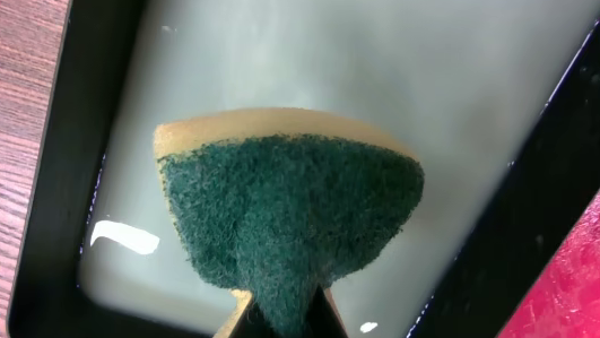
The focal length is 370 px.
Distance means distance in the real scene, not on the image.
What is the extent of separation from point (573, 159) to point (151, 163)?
0.172 meters

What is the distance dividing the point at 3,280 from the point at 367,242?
0.617ft

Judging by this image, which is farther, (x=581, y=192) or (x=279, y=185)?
(x=581, y=192)

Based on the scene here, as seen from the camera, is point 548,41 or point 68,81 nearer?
point 68,81

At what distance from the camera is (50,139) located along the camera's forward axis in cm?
11.5

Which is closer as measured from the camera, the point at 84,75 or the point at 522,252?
the point at 84,75

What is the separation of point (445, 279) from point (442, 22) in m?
0.122

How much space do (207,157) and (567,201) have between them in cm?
14.0

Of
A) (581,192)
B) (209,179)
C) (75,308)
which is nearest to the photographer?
(209,179)

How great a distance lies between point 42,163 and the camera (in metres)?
0.116

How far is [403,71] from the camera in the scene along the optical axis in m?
0.156

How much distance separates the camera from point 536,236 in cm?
14.8

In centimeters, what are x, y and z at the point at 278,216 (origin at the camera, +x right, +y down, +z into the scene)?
(-0.4, 1.0, 7.4)

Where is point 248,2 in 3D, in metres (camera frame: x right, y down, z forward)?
(-0.020, -0.065, 0.144)

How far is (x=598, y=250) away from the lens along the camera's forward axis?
190 millimetres

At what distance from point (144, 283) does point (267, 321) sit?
0.127m

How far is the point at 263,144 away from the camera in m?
0.072

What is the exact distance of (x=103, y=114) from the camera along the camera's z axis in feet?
0.468

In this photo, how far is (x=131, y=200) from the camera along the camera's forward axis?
165mm

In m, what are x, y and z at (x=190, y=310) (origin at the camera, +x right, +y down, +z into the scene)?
(-0.056, 0.073, 0.185)

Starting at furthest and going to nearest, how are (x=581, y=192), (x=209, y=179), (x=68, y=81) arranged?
(x=581, y=192) > (x=68, y=81) > (x=209, y=179)

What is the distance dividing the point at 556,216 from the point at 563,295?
8.5 cm

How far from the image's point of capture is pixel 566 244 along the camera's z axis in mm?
188
